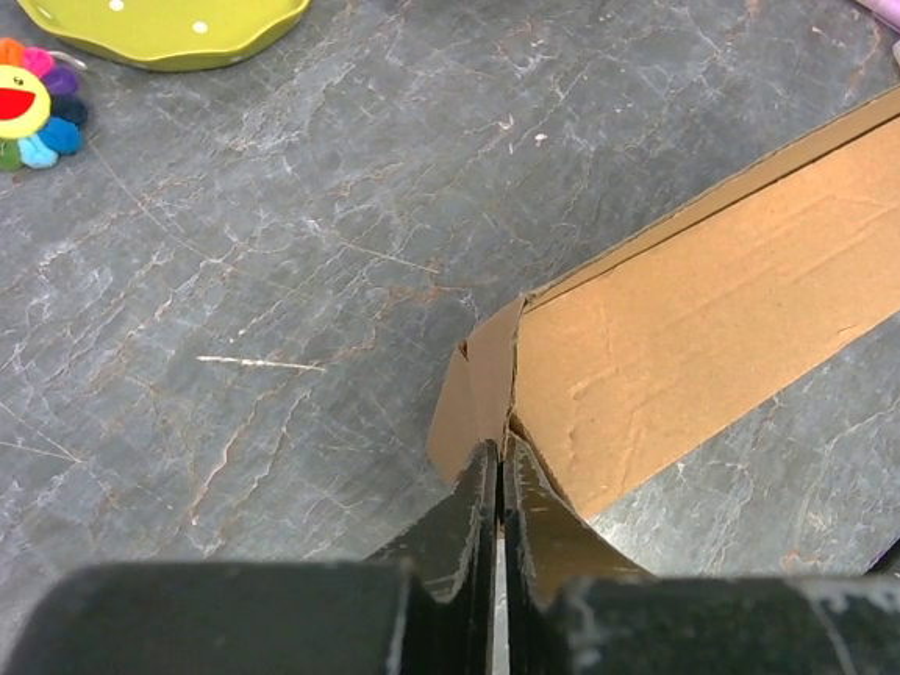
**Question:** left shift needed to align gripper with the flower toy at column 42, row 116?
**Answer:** Yep.

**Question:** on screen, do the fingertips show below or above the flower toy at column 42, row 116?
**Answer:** Below.

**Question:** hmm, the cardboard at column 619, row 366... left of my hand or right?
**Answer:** Right.

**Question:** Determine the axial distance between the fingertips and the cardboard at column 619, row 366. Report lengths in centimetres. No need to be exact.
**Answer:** 3 centimetres.

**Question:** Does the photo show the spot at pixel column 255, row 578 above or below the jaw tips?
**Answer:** Below.

